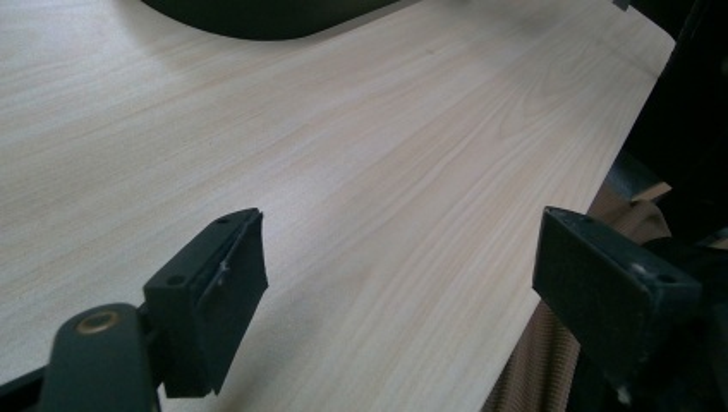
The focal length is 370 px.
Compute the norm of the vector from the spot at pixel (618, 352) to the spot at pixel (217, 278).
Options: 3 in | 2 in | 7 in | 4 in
3 in
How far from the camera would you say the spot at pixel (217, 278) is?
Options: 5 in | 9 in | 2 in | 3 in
3 in
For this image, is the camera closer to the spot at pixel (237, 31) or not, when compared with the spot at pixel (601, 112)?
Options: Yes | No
Yes
